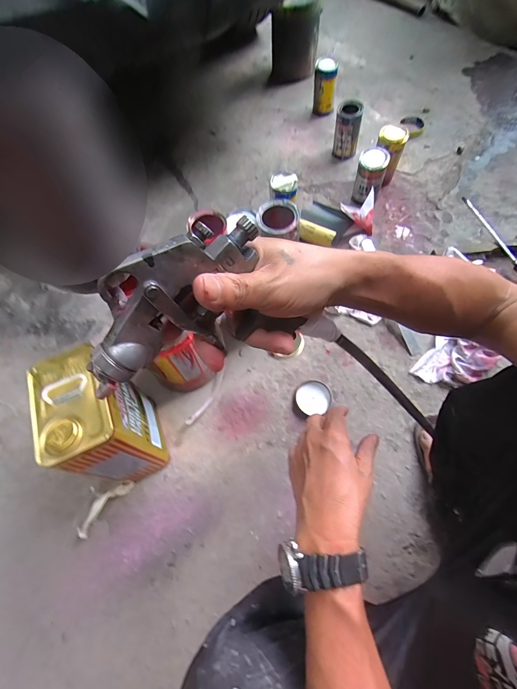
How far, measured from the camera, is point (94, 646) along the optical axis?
54.1cm

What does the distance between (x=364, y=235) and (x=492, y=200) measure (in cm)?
36.4

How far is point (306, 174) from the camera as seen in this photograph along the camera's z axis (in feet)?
3.057

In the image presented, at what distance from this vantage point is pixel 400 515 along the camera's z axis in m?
0.599

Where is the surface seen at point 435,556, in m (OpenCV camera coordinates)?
(0.318, 0.382, 0.570)

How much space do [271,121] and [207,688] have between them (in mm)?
1277

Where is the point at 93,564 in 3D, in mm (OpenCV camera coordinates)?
(-304, 406, 583)

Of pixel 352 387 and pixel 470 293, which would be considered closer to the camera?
pixel 470 293

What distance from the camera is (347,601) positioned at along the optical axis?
9.80 inches

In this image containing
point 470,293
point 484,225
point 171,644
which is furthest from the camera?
point 484,225

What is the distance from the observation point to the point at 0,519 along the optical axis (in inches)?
24.43

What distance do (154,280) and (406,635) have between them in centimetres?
40.2

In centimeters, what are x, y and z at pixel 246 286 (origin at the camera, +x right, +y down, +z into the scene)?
(-0.8, -3.7, 20.4)

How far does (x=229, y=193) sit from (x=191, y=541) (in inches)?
34.81

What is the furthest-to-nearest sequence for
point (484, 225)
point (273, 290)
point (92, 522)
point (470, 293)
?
point (484, 225) → point (92, 522) → point (470, 293) → point (273, 290)

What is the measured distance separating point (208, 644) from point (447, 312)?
1.267ft

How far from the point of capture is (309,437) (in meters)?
0.336

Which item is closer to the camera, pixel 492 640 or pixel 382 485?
pixel 492 640

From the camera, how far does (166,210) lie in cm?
93.1

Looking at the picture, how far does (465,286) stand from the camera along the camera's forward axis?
31.1cm

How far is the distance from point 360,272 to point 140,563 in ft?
2.108

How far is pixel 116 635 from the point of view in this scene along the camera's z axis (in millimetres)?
547

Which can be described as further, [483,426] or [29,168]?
[29,168]
